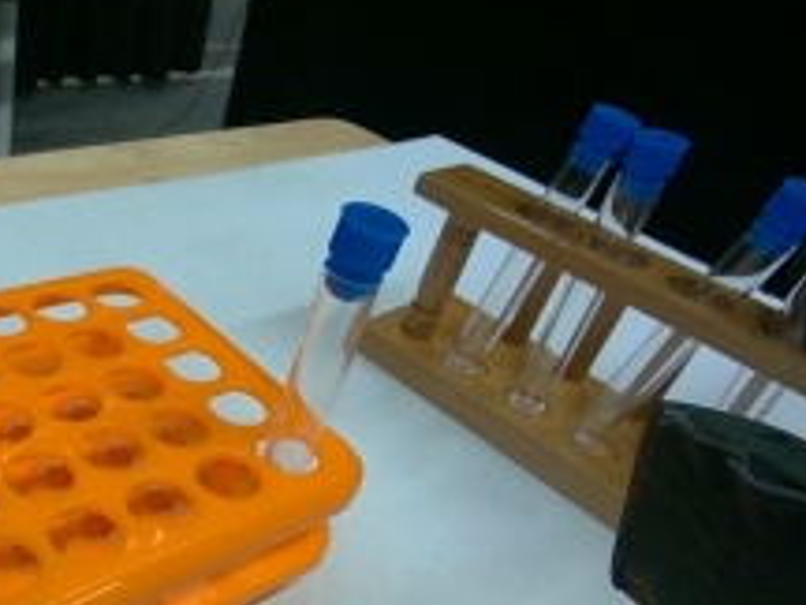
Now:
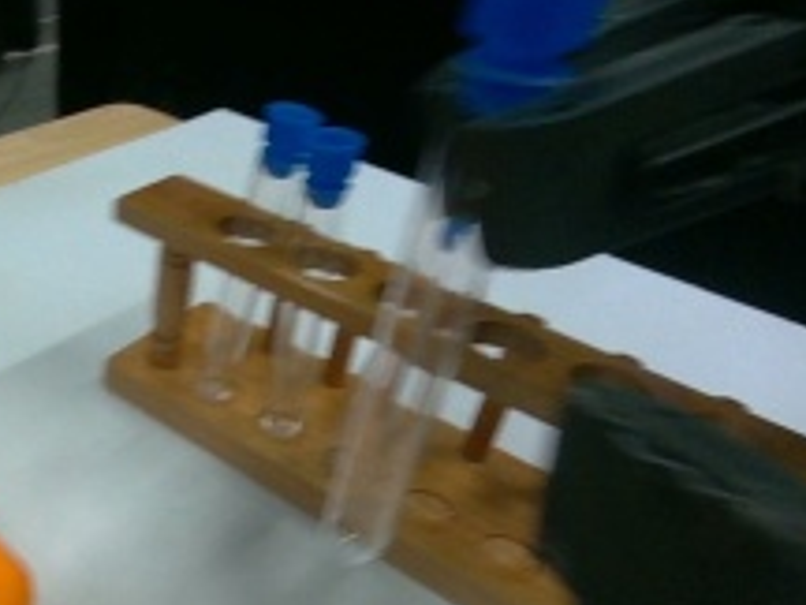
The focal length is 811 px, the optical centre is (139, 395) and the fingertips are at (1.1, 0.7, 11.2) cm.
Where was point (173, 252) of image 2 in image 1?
[458, 228]
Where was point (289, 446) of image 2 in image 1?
[535, 420]
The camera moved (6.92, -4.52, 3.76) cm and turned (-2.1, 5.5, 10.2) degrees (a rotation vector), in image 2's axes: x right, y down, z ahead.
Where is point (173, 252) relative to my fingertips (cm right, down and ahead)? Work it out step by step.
Match in image 1: (458, 228)
Lens distortion: small
Without the rotation = (458, 228) rotated by (2.1, -5.5, -10.2) degrees = (338, 156)
Shift in x = 338 - 173 = 165 px
Pixels from centre = 338 - 139 = 199 px
Depth = (focal length * move right - pixels from centre * move ahead) / shift = (811 * 6.92 - 199 * 3.76) / 165 = (5612.12 - 748.24) / 165 = 4863.88 / 165 = 29.5 cm
Right of the camera = (x - centre x) * depth / focal length = (173 - 139) * 29.5 / 811 = 1.2 cm
Down from the camera = (y - centre y) * depth / focal length = (252 - 395) * 29.5 / 811 = -5.2 cm
Offset = (right, down, depth) - fingertips = (1.2, -5.2, 29.5) - (1.1, 0.7, 11.2) = (0.1, -5.9, 18.3) cm
Would closing now pinch that exact spot? no
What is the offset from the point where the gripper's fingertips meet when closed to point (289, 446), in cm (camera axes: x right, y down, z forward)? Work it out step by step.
Match in image 1: (535, 420)
Lens distortion: small
Without the rotation = (535, 420) rotated by (2.1, -5.5, -10.2) degrees = (439, 329)
Shift in x = 439 - 289 = 150 px
Pixels from centre = 439 - 139 = 300 px
Depth = (focal length * move right - pixels from centre * move ahead) / shift = (811 * 6.92 - 300 * 3.76) / 150 = (5612.12 - 1128) / 150 = 4484.12 / 150 = 29.9 cm
Right of the camera = (x - centre x) * depth / focal length = (289 - 139) * 29.9 / 811 = 5.5 cm
Down from the camera = (y - centre y) * depth / focal length = (446 - 395) * 29.9 / 811 = 1.9 cm
Offset = (right, down, depth) - fingertips = (5.5, 1.9, 29.9) - (1.1, 0.7, 11.2) = (4.4, 1.2, 18.7) cm
Would closing now pinch that exact spot? no
